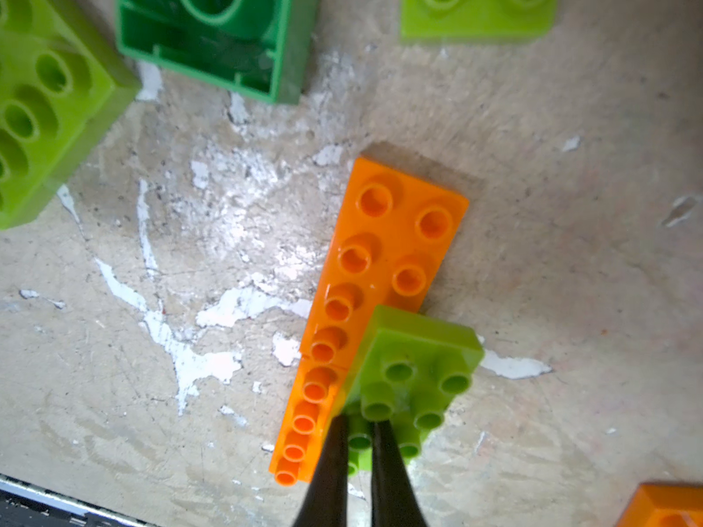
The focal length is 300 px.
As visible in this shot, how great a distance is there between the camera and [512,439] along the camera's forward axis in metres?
0.124

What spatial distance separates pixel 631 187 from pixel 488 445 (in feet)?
0.342

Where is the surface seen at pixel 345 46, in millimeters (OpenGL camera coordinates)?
(-1, 50, -74)

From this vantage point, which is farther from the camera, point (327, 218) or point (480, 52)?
point (327, 218)

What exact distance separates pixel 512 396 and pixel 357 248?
8.6cm

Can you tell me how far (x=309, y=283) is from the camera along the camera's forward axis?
0.102 m

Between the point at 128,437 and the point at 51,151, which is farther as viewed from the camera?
the point at 128,437

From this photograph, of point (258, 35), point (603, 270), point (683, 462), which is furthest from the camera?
point (683, 462)

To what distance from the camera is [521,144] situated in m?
0.079

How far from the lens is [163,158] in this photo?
0.292 feet

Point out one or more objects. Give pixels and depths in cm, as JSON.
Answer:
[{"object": "lime brick", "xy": [420, 361], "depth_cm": 8.1}, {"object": "worktop", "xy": [577, 297], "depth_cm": 9.6}]

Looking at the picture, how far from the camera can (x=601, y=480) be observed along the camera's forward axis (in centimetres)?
13.0

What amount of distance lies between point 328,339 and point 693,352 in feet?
0.408

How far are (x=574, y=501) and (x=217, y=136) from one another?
0.667ft

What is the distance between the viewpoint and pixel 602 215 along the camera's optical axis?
0.085 meters

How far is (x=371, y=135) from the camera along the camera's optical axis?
0.268ft

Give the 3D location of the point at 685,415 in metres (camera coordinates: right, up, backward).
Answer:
(0.127, -0.054, -0.111)

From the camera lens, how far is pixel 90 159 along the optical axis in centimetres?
9.1
